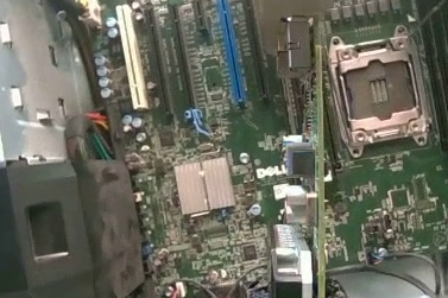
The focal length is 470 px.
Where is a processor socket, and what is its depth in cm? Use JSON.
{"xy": [380, 97], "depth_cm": 39.0}
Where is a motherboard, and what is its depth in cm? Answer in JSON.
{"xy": [206, 115], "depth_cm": 39.3}
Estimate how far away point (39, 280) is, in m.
0.253
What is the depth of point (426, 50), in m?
0.392
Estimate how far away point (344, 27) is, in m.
0.391
